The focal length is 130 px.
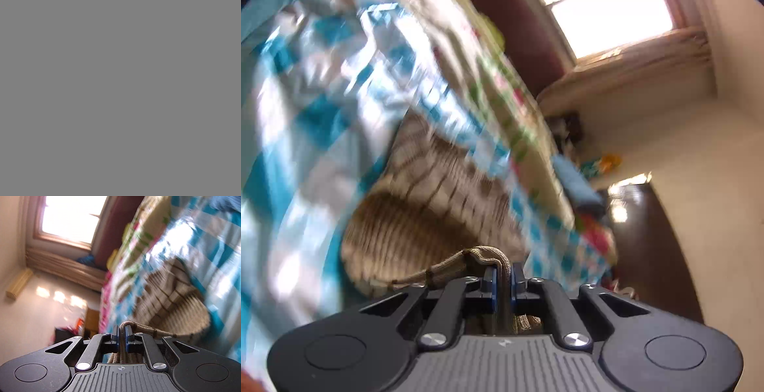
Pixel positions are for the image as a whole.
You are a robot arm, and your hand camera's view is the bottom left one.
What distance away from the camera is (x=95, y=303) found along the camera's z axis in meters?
2.586

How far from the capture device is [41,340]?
1714 millimetres

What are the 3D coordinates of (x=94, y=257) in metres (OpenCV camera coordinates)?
(-0.507, -0.728, 2.481)

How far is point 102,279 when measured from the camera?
2.544 m

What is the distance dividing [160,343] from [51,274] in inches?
119.95

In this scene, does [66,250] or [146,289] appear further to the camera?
[66,250]

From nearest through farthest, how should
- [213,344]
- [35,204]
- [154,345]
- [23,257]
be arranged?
[154,345] < [213,344] < [35,204] < [23,257]

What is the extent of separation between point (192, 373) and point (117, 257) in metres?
1.345

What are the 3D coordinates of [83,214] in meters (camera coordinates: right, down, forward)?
(-0.711, -1.530, 2.079)

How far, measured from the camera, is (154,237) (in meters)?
0.578

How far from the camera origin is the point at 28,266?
8.293 feet

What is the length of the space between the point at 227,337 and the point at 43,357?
0.220 meters

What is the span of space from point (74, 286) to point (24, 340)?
1.539 metres

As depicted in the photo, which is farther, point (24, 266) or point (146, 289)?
point (24, 266)

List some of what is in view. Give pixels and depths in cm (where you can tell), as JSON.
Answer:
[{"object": "garment", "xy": [173, 302], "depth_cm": 30.0}, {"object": "bedspread", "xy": [226, 255], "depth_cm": 18.8}, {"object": "bright window", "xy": [75, 210]}]

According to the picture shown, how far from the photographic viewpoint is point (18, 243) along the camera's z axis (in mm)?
2007

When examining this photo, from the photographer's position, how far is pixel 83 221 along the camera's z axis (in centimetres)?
219.0

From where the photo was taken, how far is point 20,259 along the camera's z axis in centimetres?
228.5
